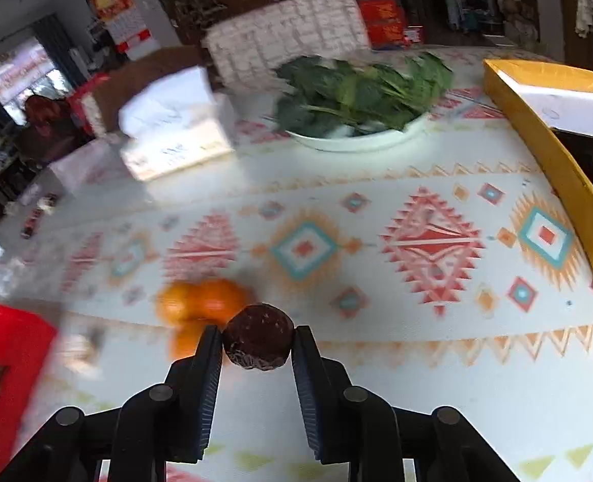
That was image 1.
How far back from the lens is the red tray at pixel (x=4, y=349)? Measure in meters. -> 0.238
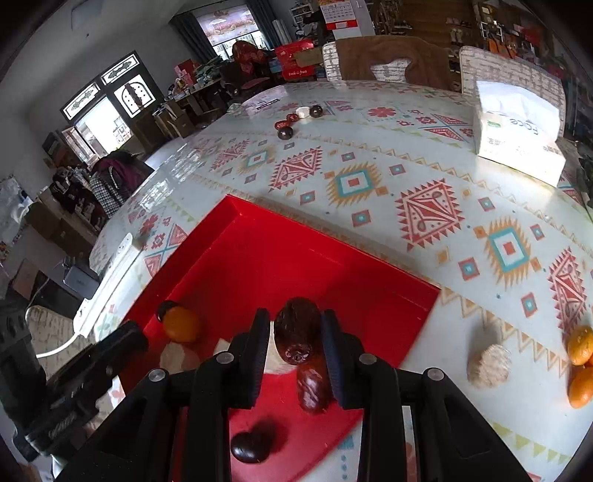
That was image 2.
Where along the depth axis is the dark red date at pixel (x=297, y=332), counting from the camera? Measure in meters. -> 0.108
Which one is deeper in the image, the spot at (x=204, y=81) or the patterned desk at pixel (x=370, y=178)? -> spot at (x=204, y=81)
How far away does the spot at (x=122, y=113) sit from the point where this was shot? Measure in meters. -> 2.868
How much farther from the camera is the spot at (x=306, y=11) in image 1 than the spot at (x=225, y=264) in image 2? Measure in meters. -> 0.397
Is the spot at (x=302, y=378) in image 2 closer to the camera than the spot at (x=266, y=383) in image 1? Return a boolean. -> true
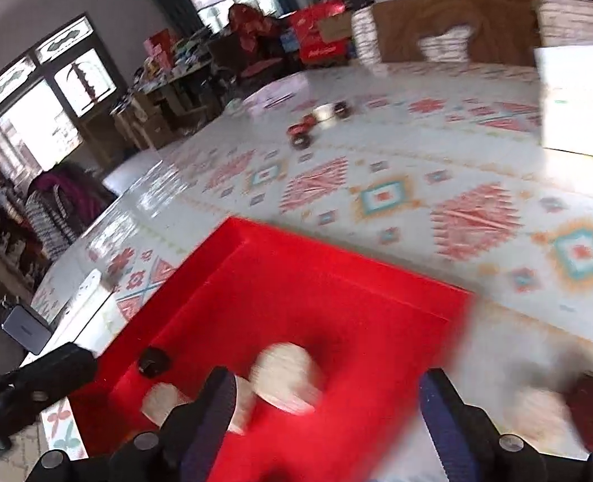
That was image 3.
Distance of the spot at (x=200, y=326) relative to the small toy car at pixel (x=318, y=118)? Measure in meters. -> 0.360
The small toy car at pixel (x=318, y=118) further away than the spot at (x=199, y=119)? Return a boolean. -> false
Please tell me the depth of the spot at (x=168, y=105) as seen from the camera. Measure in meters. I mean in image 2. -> 2.902
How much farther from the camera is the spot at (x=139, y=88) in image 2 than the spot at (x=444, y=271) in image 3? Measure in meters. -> 2.631
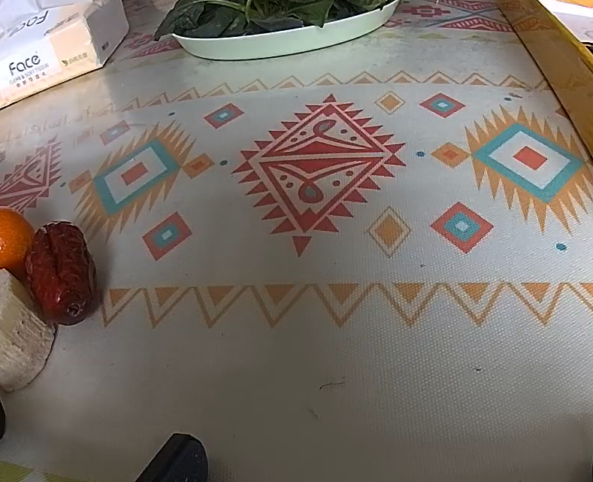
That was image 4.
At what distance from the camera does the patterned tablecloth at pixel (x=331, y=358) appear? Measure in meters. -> 0.128
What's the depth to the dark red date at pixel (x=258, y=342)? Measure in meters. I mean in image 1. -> 0.106
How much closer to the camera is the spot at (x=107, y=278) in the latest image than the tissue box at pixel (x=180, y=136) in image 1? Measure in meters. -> 0.161
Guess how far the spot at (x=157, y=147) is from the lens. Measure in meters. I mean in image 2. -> 3.699
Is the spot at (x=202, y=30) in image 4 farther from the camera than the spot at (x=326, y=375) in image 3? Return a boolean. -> true
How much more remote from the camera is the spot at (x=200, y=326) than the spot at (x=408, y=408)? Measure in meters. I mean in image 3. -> 0.113
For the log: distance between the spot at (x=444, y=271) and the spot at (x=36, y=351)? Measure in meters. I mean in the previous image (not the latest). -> 0.449
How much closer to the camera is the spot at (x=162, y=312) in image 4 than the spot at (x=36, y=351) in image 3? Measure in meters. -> 0.170
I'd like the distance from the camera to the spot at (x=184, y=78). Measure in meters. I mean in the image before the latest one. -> 3.647
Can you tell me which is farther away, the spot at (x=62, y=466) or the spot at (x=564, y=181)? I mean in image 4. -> spot at (x=564, y=181)
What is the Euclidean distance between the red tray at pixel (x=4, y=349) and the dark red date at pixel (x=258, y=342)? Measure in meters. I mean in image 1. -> 0.377
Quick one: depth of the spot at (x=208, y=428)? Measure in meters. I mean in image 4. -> 0.119
